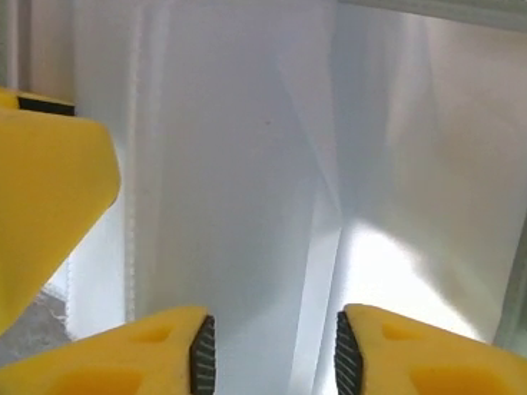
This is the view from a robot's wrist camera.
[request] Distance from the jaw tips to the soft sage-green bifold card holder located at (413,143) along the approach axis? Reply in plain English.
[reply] Approximately 3.3 centimetres.
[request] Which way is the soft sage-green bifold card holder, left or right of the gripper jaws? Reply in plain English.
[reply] For the soft sage-green bifold card holder, it's right.
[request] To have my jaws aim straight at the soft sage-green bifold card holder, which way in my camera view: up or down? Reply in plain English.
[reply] It has to go up to point at the soft sage-green bifold card holder.
